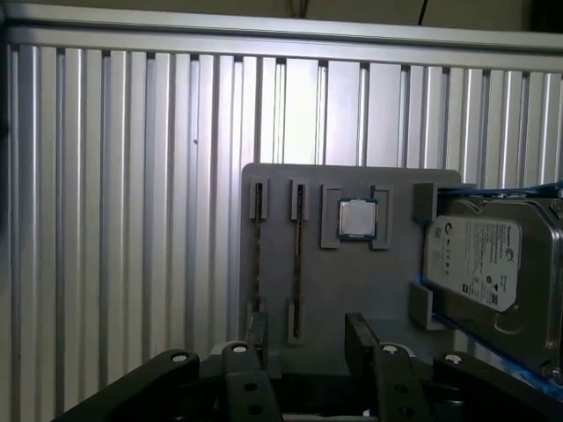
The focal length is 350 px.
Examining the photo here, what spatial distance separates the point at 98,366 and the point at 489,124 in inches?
17.24

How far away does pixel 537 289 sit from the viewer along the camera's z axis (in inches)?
7.67

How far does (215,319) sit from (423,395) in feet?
0.877

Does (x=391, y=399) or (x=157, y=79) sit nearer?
(x=391, y=399)

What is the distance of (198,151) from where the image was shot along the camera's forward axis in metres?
0.321

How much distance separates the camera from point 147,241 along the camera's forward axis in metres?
0.322

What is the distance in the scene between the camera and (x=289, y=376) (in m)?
0.310

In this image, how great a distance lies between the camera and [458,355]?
110 millimetres

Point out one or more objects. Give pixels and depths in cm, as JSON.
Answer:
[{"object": "silver hard drive", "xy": [475, 265], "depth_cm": 24.8}, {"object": "ram", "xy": [298, 265], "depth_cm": 31.8}]

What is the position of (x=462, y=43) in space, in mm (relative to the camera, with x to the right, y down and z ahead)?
(170, -162, 325)

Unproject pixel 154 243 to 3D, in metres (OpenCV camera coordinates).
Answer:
(-0.119, 0.026, 0.322)

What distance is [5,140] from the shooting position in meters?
0.311

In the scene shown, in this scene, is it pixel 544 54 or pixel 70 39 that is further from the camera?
pixel 544 54

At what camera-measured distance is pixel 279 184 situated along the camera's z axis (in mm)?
316

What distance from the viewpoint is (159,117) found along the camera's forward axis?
1.041 feet

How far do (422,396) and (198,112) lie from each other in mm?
294

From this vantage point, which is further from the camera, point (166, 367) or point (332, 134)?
point (332, 134)

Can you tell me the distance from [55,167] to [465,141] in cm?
38.6
